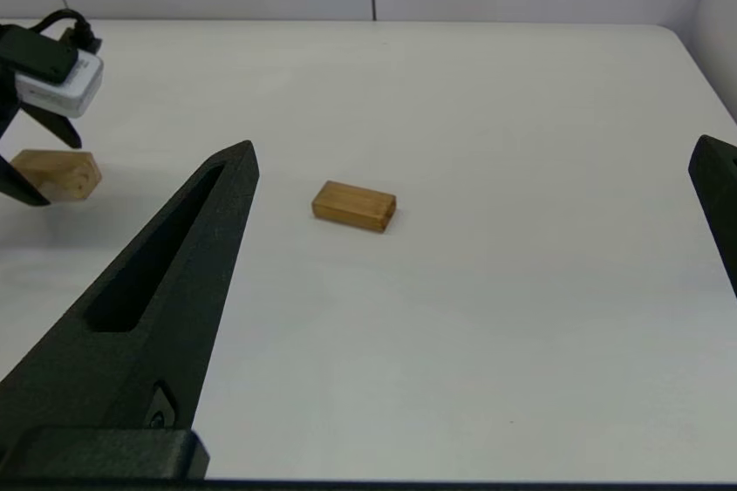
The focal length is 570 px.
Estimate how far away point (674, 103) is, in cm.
53.7
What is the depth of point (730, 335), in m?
0.33
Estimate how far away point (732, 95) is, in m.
0.56
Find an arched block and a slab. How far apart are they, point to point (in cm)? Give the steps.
Arched block: at (58, 173), depth ≈ 41.0 cm
Slab: at (354, 206), depth ≈ 40.5 cm
Offset in the image plane ≈ 22.0 cm
Depth offset = 41.0 − 40.5 = 0.5 cm
Distance = √(offset in the image plane² + depth offset²) = √(22.0² + 0.5²) = 22.0 cm
